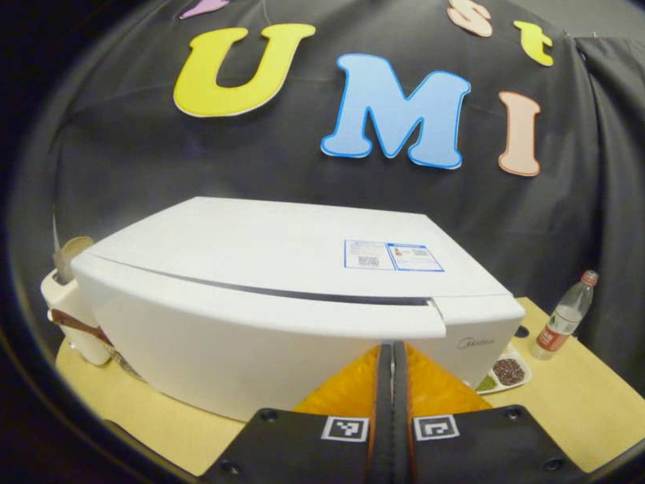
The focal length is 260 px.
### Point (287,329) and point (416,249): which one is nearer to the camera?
Point (287,329).

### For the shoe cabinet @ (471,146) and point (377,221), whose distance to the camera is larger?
Not in this picture.

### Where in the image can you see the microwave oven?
(263,293)

